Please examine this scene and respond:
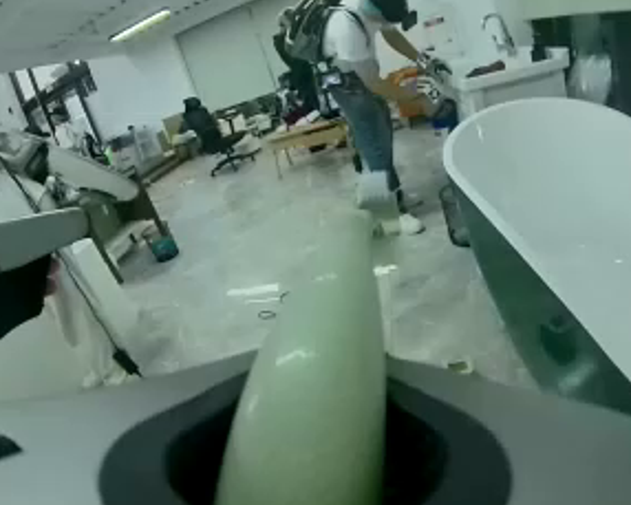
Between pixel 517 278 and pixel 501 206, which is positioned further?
pixel 501 206

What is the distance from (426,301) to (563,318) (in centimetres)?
85.0

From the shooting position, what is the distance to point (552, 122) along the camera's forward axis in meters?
1.05

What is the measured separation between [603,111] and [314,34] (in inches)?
54.45

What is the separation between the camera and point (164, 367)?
1552mm

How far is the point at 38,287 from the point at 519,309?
97.9 centimetres

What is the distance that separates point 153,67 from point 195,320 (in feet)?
15.89

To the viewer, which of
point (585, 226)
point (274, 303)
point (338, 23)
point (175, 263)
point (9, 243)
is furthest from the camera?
point (175, 263)

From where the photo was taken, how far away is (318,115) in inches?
128.01

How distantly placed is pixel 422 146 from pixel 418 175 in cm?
66.9

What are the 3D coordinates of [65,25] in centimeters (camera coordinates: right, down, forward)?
(-370.3, -308.8, 335.7)

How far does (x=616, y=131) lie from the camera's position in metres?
0.85

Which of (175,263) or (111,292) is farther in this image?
(175,263)

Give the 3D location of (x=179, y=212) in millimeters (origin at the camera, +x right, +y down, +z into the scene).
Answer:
(-1529, -409, 3566)

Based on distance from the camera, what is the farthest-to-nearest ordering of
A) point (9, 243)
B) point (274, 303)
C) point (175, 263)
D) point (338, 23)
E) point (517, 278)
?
point (175, 263), point (274, 303), point (338, 23), point (517, 278), point (9, 243)

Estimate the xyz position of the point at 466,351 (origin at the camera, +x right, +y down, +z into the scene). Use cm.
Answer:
(53.5, 37.1, 114.9)

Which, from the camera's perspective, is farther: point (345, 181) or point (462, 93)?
point (345, 181)

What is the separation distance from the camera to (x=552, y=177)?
109.7cm

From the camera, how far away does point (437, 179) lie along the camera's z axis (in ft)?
7.64

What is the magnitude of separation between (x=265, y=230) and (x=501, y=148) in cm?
177.9

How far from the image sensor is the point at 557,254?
1138mm

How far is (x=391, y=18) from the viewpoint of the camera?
3.940 feet

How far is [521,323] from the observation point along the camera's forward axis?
84.4 cm
